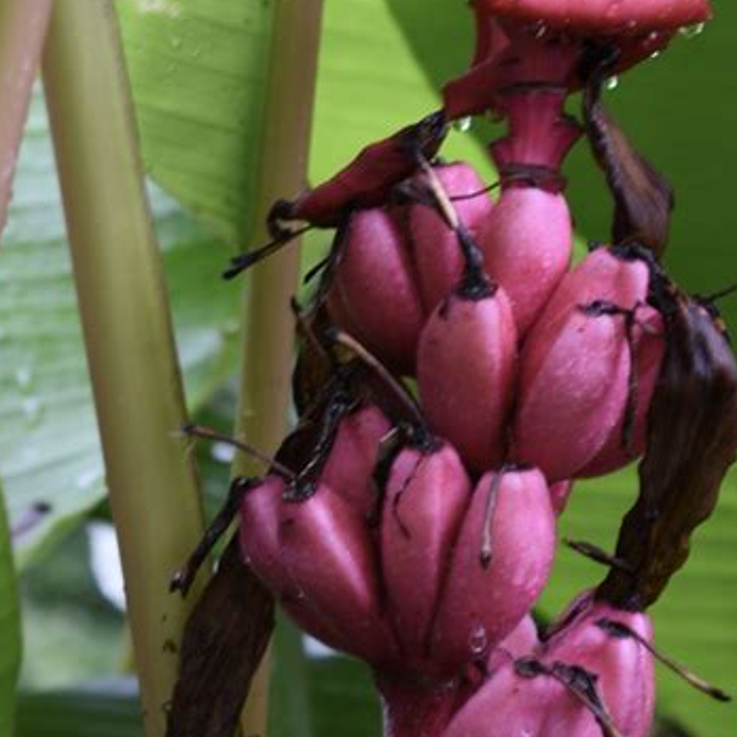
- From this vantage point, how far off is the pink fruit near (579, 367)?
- 65.1 centimetres.
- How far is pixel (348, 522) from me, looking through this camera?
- 65.5 centimetres.
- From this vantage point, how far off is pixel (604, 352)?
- 65.4 centimetres.
